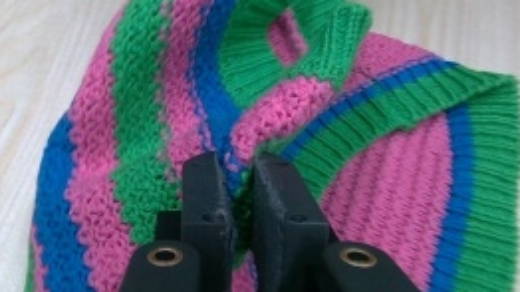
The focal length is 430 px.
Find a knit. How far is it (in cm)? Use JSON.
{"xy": [241, 66], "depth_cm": 14.1}
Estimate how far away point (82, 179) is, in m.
0.116
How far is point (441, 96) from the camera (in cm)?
16.2
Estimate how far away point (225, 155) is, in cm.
10.5
